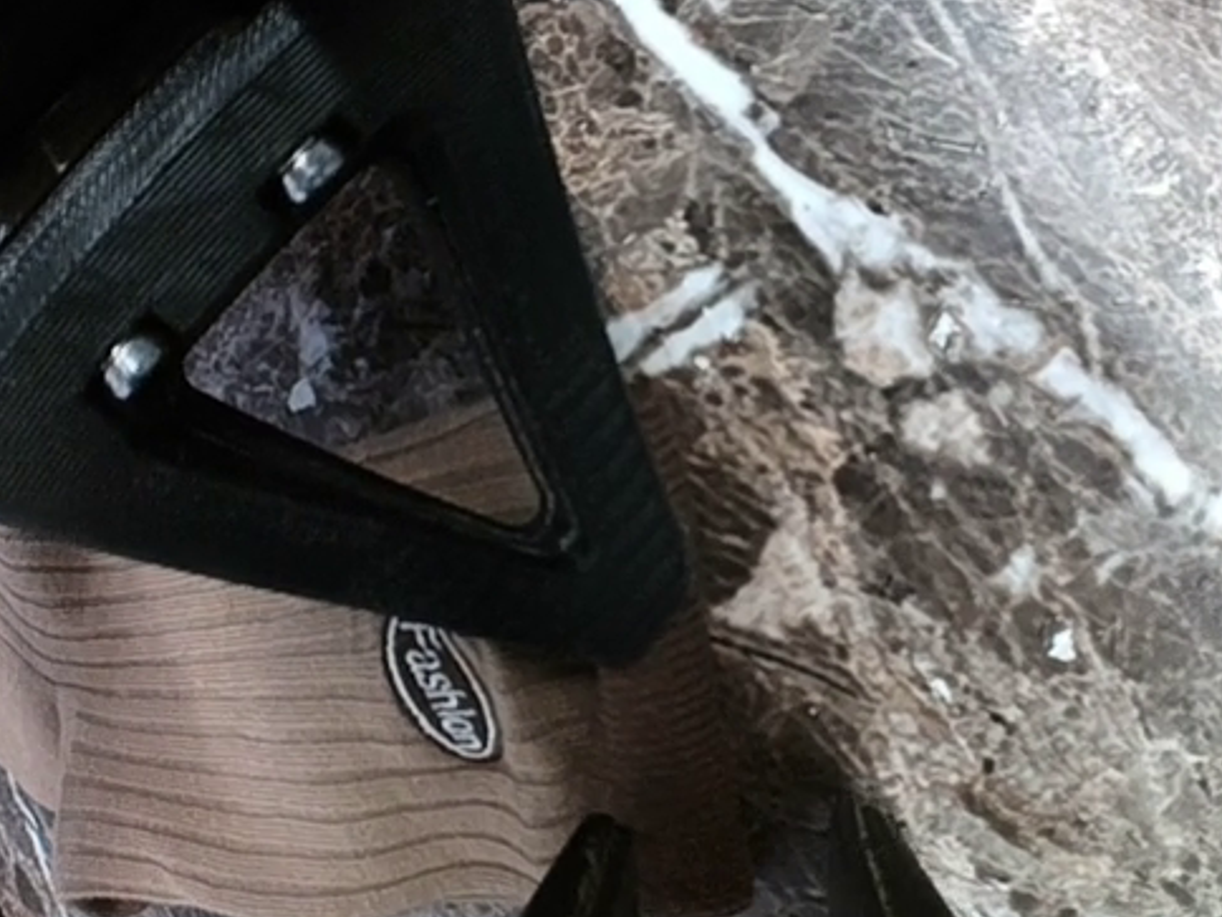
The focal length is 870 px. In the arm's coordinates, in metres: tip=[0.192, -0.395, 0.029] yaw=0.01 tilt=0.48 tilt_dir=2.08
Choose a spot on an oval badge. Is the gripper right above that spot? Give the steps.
Oval badge: pixel (435, 680)
Going straight down, the gripper lands at: (762, 790)
Error right in the image ≈ -0.044 m
Error up in the image ≈ 0.014 m
Image right, in the arm's axes = (cos(yaw), sin(yaw)) = (cos(0.01), sin(0.01)) = (1.000, 0.010)
Image up, in the arm's axes = (-sin(yaw), cos(yaw)) = (-0.010, 1.000)
Move = error right · image right + error up · image up = -0.044 · (1.000, 0.010) + 0.014 · (-0.010, 1.000) = (-0.044, 0.014) m
Target = tip + move = (0.192, -0.395) + (-0.044, 0.014) = (0.148, -0.381) m
Distance to move = √((-0.044)² + 0.014²) = 0.046 m
Lined up (within 0.02 m)? 0.046 ≥ 0.02, so no
